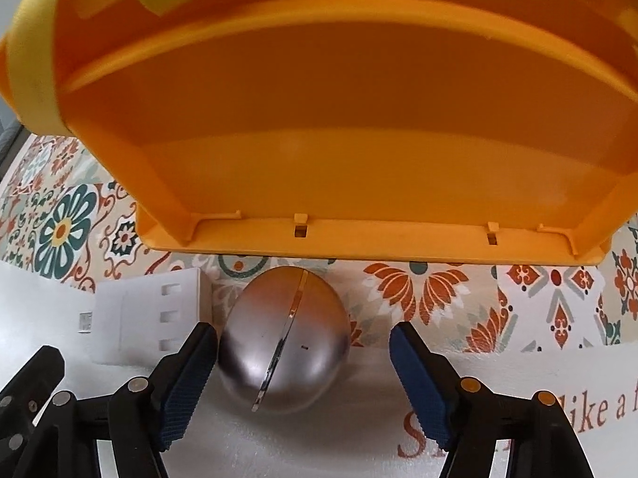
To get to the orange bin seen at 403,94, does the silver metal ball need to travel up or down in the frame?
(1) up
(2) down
1
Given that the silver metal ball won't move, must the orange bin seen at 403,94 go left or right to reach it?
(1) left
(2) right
1
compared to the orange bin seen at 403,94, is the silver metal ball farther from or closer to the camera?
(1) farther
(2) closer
1
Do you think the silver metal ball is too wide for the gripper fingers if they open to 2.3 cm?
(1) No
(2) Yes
2
